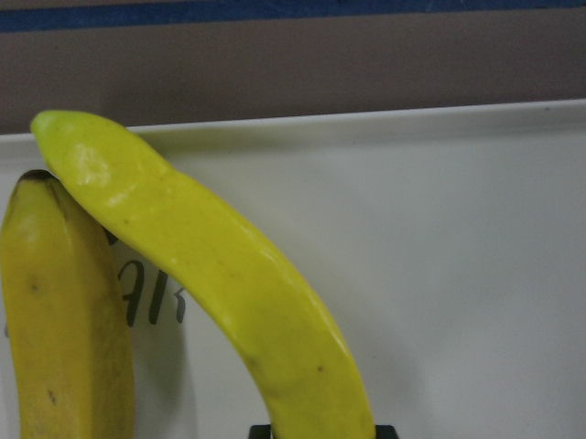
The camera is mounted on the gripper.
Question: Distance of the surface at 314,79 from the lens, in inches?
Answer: 7.5 in

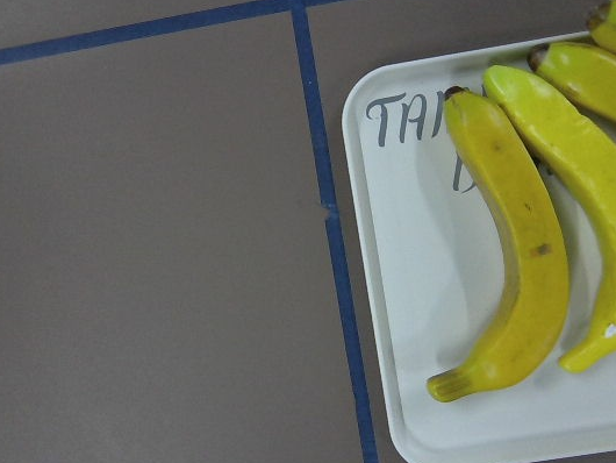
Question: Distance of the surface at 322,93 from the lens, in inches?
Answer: 13.7 in

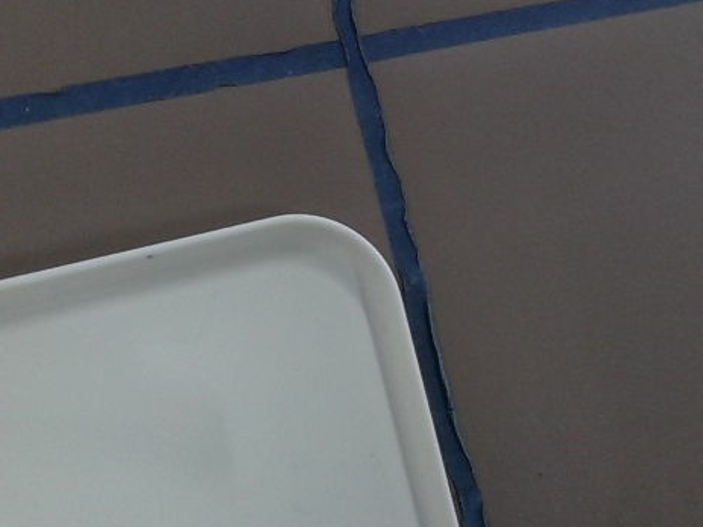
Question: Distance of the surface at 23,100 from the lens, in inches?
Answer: 9.0 in

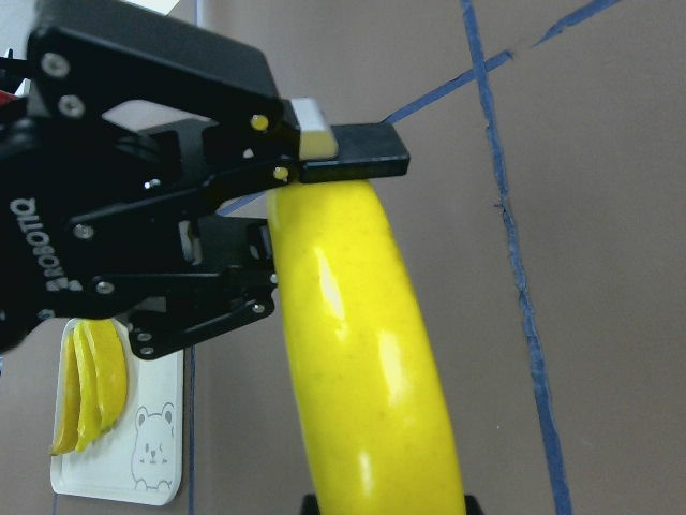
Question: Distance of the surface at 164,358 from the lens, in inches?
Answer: 24.2 in

